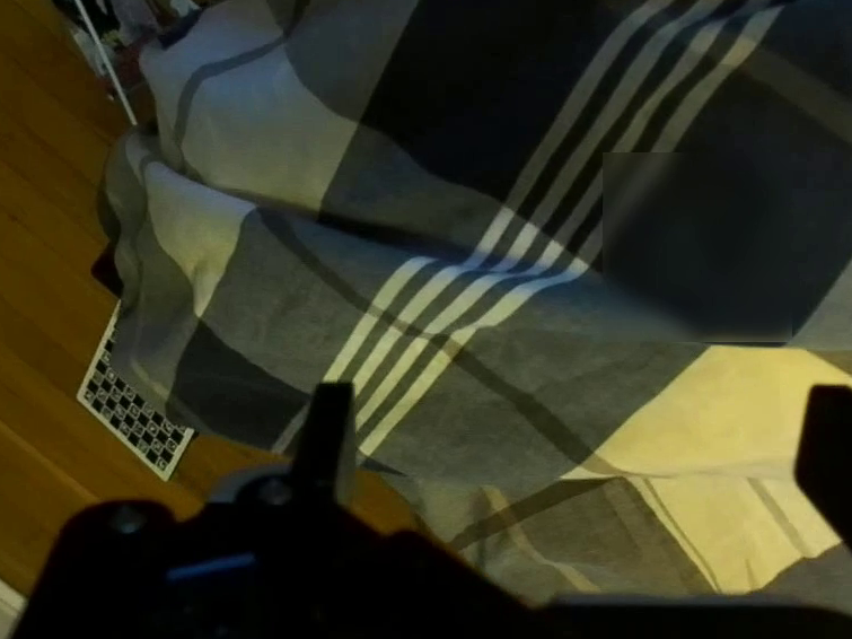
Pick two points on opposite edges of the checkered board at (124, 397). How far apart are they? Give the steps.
Real size ≈ 21.4 cm
Edge pixels: (96, 352), (171, 472)
Size in the image = √((171 − 96)² + (472 − 352)²) = 142 px
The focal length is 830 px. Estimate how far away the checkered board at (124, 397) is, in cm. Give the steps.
Distance from the camera = focal length × real size ÷ size in the image = 830 × 21.4 ÷ 142 = 125.1 cm
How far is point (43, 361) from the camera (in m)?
1.27
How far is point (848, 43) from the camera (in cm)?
24.1
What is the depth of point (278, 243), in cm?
31.2
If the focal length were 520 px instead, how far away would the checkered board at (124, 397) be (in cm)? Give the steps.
Distance from the camera = focal length × real size ÷ size in the image = 520 × 21.4 ÷ 142 = 78.4 cm
